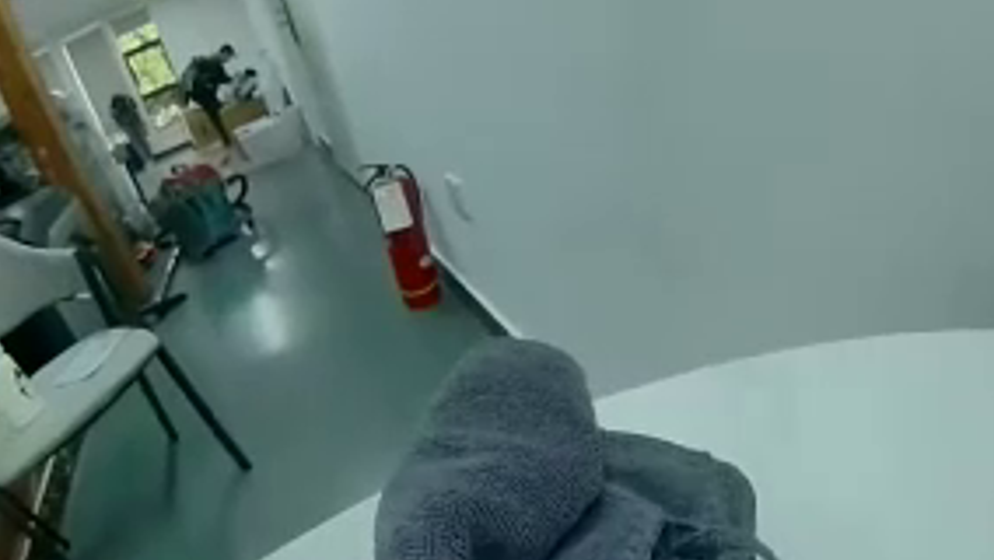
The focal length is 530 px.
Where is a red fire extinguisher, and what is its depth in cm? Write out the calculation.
Location: (393, 194)
Edges: (384, 166), (431, 305)
Size in pixels = √((431 − 384)² + (305 − 166)²) = 147 px
Physical size ≈ 46.1 cm
Depth = focal length × physical size ÷ size in pixels = 530 × 46.1 ÷ 147 = 166.2 cm
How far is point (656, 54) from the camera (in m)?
0.462
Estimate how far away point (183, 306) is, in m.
2.346
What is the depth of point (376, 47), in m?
1.408
